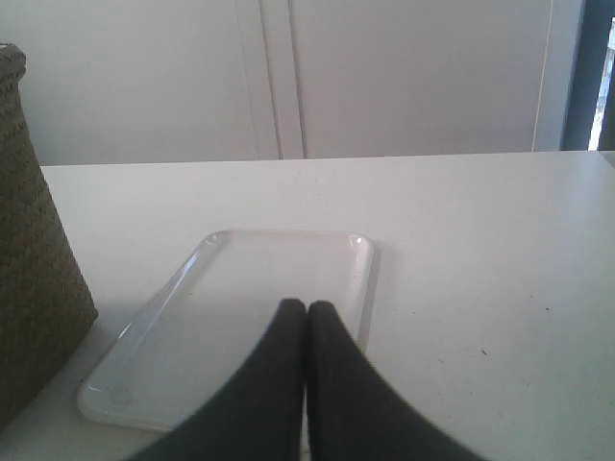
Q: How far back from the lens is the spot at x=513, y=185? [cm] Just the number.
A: 57.9
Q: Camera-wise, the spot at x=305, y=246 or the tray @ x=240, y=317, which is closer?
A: tray @ x=240, y=317
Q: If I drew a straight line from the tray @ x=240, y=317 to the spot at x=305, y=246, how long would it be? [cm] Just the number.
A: 12.2
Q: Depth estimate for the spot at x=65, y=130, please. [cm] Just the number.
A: 86.7
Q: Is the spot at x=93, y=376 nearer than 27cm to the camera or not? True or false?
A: False
